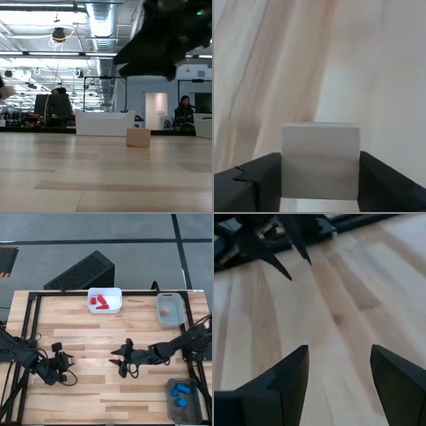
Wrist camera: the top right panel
How much is the width of the pale natural-wood block at pixel (319, 147) in millimetres?
Answer:
~30 millimeters
What's the camera's distance to the pale natural-wood block at pixel (319, 147) in millimetres?
Answer:
~98 millimeters
